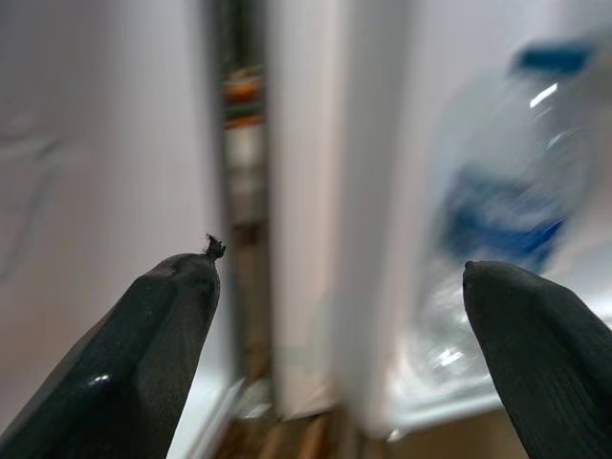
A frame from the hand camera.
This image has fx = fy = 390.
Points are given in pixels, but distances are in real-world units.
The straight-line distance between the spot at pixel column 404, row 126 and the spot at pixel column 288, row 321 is 14.9 centimetres.
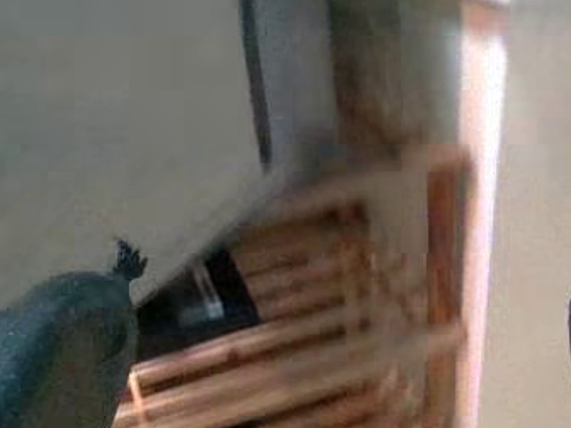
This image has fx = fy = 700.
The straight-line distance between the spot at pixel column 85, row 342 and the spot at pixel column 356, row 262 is 68.3 centimetres.
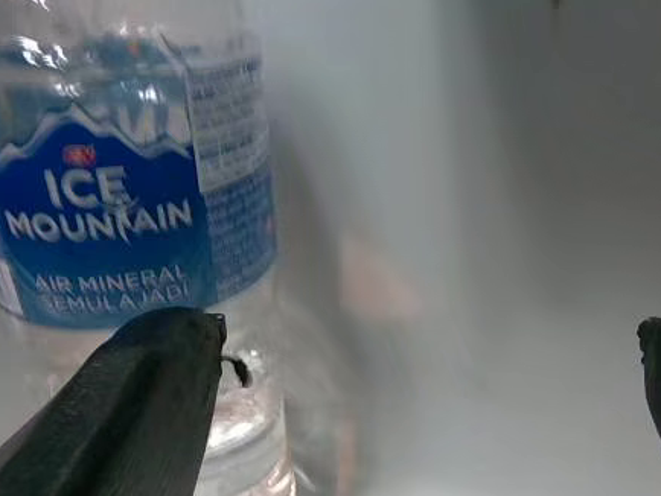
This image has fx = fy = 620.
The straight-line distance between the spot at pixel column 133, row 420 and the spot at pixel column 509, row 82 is 11.2 centimetres.
